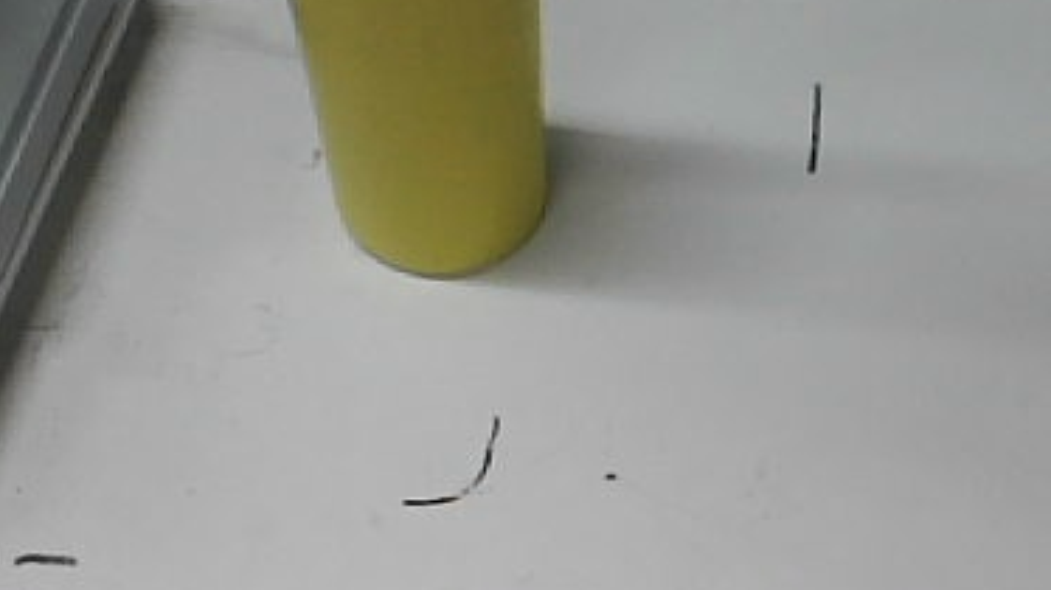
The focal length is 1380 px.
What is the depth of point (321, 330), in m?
0.403
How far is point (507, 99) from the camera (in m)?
0.365
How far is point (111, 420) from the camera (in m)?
0.384
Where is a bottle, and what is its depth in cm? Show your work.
Position in the image: (420, 37)
Opposite edges: (299, 41), (540, 32)
Apparent span = sqrt((540 - 299)**2 + (41 - 32)**2) = 241 px
Actual span ~ 6.0 cm
Depth = focal length * actual span / apparent span = 1380 * 6.0 / 241 = 34.4 cm
